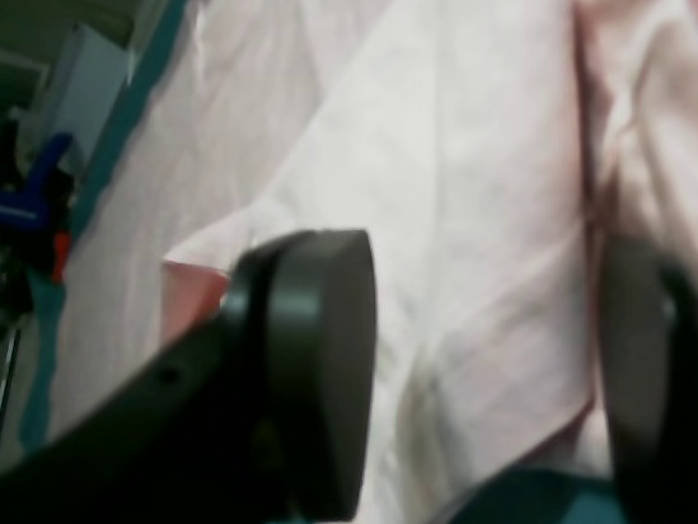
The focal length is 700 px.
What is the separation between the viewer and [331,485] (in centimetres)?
9.6

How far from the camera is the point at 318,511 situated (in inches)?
3.87

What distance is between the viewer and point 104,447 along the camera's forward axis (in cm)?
7.2

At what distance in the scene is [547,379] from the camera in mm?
131

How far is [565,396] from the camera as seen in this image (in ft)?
0.424

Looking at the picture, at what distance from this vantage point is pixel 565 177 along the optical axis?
133 millimetres

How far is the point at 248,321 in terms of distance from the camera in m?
0.089

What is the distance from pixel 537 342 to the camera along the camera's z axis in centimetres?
13.2

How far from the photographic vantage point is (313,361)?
8.8cm
